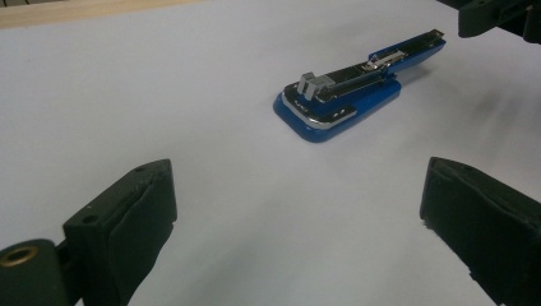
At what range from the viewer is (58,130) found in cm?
18.7

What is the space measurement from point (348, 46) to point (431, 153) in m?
0.171

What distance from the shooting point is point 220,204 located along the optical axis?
17.1cm

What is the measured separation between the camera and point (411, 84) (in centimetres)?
30.1

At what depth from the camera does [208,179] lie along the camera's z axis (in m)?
0.181

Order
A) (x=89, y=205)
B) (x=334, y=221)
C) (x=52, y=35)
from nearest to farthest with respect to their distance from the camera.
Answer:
(x=89, y=205) → (x=334, y=221) → (x=52, y=35)

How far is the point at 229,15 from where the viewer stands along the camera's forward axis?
33.8cm

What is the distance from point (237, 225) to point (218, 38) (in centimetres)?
21.7

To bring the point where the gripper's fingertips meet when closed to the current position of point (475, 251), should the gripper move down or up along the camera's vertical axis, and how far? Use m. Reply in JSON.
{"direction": "down", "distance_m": 0.019}

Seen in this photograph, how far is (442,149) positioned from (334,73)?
114 millimetres

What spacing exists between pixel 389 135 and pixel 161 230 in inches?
8.28

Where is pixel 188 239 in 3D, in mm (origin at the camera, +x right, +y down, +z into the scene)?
(-46, 48, 154)

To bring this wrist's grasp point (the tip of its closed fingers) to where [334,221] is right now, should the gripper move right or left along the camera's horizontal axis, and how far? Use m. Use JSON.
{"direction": "right", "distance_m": 0.031}

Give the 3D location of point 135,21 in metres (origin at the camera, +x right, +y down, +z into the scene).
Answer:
(-0.145, -0.142, 0.296)

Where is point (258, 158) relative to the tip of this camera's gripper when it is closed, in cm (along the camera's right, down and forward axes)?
(-1.8, -0.4, 8.6)

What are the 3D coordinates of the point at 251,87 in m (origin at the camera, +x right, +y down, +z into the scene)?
(-0.017, -0.060, 0.252)

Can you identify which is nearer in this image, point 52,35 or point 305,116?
point 305,116

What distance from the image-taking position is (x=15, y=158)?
0.554 feet

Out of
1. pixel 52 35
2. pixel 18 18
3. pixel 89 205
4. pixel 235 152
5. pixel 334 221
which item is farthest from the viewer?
pixel 18 18

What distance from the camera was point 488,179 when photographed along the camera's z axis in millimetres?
77

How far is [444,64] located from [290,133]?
0.257 meters

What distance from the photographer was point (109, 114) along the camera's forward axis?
204 millimetres

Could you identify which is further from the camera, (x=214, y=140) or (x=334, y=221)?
(x=214, y=140)

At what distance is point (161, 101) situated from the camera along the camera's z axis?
0.728 ft

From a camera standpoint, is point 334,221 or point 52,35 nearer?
point 334,221

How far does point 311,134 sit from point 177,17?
22.2cm

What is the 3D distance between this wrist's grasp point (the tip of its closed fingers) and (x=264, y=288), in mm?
71
